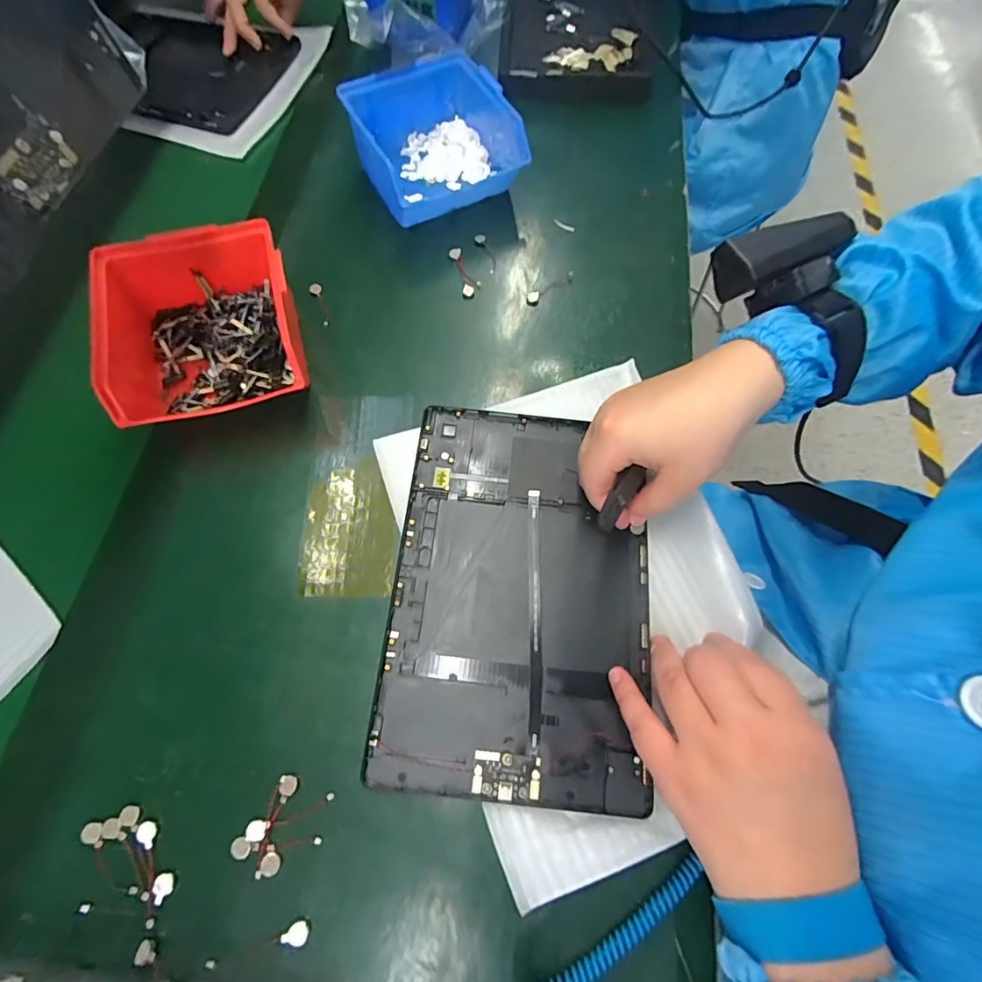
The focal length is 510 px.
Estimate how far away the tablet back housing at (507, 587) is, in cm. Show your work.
Edges: (507, 412), (507, 804)
True size ~ 24.5 cm
Size in pixels = 804 - 412 = 392 px
Distance from the camera = focal length * true size / size in pixels = 510 * 24.5 / 392 = 31.9 cm
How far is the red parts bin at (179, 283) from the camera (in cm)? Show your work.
Edges: (90, 349), (296, 307)
True size ~ 15.1 cm
Size in pixels = sqrt((296 - 90)**2 + (349 - 307)**2) = 210 px
Distance from the camera = focal length * true size / size in pixels = 510 * 15.1 / 210 = 36.7 cm
